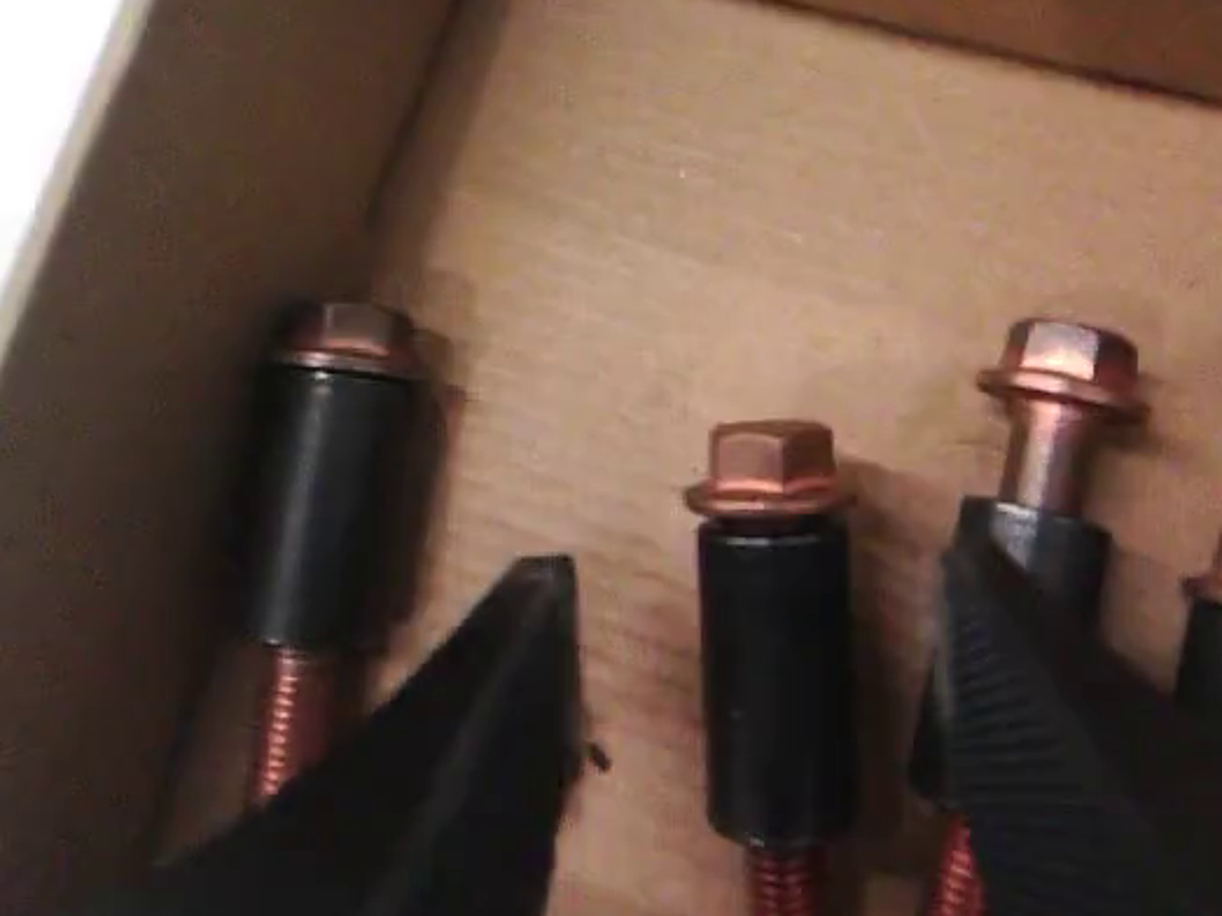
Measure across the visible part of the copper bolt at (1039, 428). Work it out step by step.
Physical size ≈ 2.1 cm
Endpoints: (1000, 490), (1103, 331)
Size in the image = √((1103 − 1000)² + (490 − 331)²) = 189 px
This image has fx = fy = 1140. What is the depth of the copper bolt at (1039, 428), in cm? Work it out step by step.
Depth = focal length × physical size / size in the image = 1140 × 2.1 / 189 = 12.7 cm
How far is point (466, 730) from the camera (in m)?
0.08
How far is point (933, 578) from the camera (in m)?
0.14
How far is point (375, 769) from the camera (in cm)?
7.3
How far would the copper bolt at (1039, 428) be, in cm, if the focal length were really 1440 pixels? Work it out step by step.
Depth = focal length × physical size / size in the image = 1440 × 2.1 / 189 = 16.0 cm
